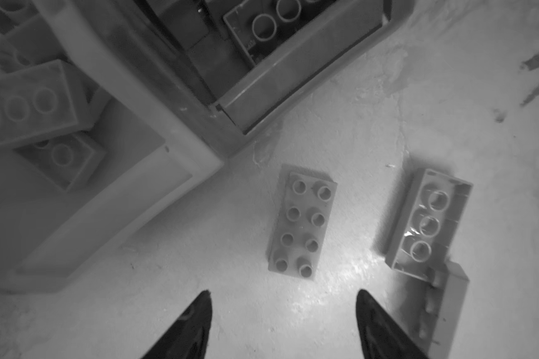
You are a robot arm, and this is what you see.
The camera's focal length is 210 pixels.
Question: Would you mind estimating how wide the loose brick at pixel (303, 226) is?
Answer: The physical width of the loose brick at pixel (303, 226) comes out to 31 millimeters.

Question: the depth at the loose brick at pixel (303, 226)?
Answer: From where the picture was taken, the loose brick at pixel (303, 226) is about 136 millimeters away.

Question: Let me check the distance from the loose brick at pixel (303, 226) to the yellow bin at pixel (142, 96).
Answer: distance from the loose brick at pixel (303, 226) to the yellow bin at pixel (142, 96) is roughly 104 millimeters

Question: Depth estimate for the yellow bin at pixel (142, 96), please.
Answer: The camera is separated from the yellow bin at pixel (142, 96) by 75 millimeters.

